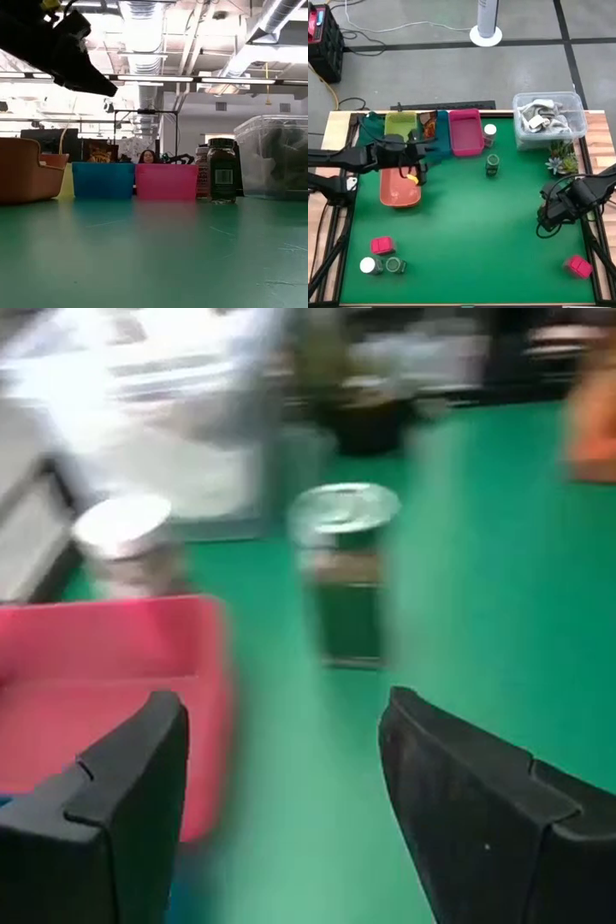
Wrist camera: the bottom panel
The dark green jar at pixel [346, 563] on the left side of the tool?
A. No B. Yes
A

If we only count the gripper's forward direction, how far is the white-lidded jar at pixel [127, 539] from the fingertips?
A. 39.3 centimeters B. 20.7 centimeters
B

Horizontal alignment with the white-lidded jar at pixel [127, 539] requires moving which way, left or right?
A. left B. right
A

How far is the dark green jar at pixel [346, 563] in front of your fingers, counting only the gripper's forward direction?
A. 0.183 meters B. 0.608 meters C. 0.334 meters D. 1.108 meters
A

